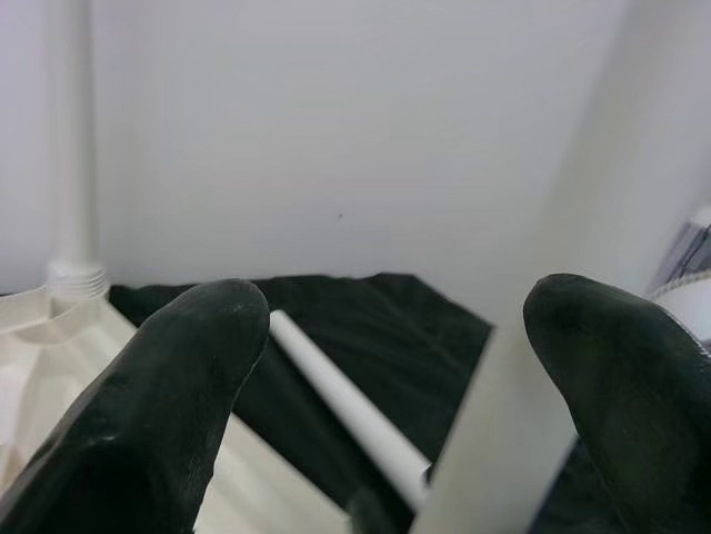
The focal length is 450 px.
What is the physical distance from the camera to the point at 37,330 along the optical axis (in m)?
0.376

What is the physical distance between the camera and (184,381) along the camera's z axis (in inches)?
2.56

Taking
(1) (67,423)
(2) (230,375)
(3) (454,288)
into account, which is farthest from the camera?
(3) (454,288)

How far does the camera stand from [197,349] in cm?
7.0

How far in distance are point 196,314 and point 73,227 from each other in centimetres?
38.2

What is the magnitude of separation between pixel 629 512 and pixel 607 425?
1.3cm

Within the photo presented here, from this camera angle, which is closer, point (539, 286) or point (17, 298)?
point (539, 286)

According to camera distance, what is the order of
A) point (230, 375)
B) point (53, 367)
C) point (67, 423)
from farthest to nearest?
point (53, 367), point (230, 375), point (67, 423)

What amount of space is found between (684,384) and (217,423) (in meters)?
0.069

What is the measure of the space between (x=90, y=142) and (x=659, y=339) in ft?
1.347

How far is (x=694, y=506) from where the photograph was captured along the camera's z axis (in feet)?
0.197

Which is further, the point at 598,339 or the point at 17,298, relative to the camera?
the point at 17,298

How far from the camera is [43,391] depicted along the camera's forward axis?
0.358 meters

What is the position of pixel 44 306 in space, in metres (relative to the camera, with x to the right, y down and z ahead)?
(-0.279, 0.033, 0.390)

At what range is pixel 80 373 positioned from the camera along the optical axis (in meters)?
0.360

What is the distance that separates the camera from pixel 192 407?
0.214 feet

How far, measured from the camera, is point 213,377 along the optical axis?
0.073 metres

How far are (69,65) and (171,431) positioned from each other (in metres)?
0.374

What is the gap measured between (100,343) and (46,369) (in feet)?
0.149

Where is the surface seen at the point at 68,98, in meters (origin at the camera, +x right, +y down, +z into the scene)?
(-0.222, -0.129, 0.335)

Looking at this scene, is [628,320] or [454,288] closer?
[628,320]

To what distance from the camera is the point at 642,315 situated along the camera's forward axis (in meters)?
0.072

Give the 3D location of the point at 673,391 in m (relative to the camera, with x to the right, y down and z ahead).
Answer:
(0.043, 0.017, 0.061)
